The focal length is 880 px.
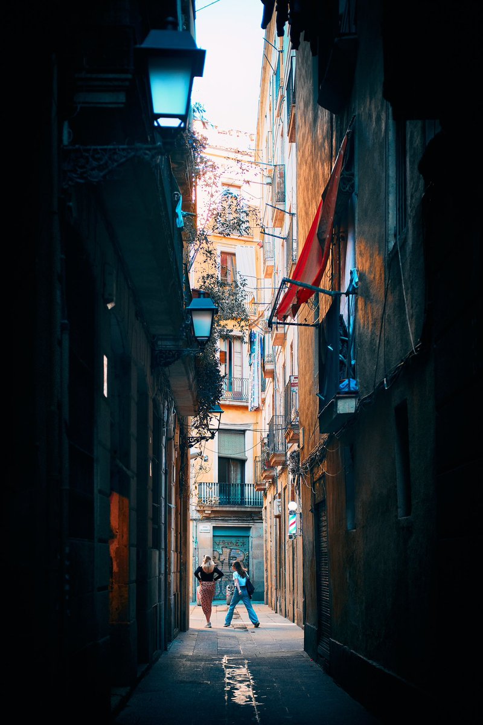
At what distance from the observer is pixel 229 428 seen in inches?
1634

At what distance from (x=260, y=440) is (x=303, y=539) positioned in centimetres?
2421

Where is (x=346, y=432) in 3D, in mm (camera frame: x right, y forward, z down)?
(1312, 10992, 876)

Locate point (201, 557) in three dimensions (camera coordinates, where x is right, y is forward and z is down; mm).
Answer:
(-1776, 39656, 8773)

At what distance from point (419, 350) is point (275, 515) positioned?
24914mm

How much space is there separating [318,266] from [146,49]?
5.98 m

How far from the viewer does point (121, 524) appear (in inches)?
397

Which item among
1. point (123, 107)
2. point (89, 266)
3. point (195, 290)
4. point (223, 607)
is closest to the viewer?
point (123, 107)

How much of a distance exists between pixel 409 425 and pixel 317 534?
23.9 ft

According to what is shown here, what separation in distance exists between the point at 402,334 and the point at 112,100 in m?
3.33

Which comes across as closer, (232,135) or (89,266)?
(89,266)

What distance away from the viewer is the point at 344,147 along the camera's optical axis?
34.9 feet

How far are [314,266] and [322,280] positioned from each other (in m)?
2.19

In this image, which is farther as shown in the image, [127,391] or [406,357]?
[127,391]

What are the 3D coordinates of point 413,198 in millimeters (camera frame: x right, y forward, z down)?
(1471, 7562, -1404)

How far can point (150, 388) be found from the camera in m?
12.8

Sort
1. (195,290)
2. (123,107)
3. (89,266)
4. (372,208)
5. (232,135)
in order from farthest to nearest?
(232,135) > (195,290) > (372,208) > (89,266) > (123,107)

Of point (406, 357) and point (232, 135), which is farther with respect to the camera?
point (232, 135)

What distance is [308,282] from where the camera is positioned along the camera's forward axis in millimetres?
11781

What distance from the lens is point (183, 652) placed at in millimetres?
14523

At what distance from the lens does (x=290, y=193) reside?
24.7m

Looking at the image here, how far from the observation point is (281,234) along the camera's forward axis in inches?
1094

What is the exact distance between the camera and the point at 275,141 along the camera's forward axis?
1156 inches
